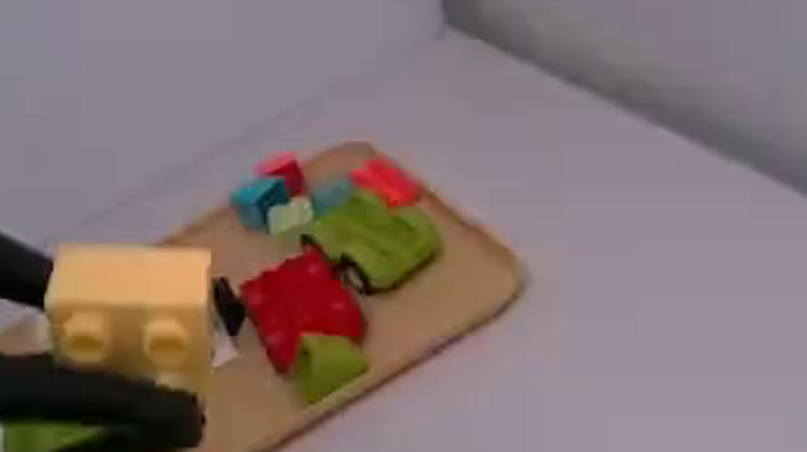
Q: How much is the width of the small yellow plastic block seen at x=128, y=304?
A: Maybe 3.2 cm.
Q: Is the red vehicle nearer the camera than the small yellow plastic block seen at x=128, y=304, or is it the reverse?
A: The small yellow plastic block is closer to the camera.
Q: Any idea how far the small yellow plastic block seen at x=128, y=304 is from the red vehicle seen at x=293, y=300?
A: roughly 37.3 cm
